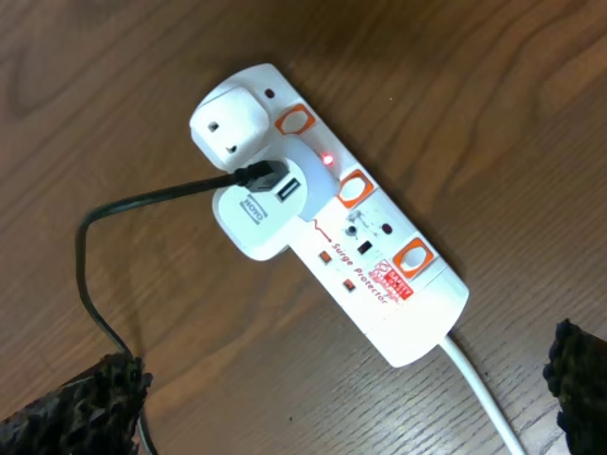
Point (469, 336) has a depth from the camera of twenty-six centimetres.
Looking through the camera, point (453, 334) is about twenty-six centimetres away.
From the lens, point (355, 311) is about twenty-five centimetres away.
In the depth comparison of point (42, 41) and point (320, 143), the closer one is point (320, 143).
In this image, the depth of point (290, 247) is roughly twenty-eight centimetres.
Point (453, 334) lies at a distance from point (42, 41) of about thirty-seven centimetres.
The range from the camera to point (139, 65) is thirty-one centimetres.
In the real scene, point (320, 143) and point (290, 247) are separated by eight centimetres, point to point.
